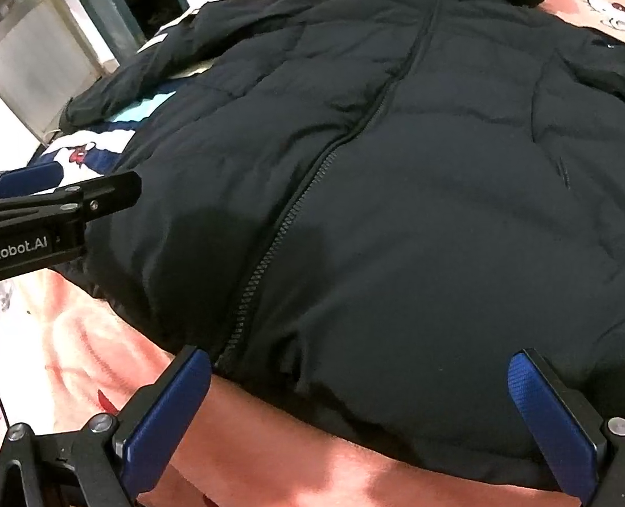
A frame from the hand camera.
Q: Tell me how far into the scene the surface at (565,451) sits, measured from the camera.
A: 58 mm
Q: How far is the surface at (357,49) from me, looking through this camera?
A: 351 mm
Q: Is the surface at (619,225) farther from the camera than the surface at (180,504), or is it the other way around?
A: the surface at (180,504)
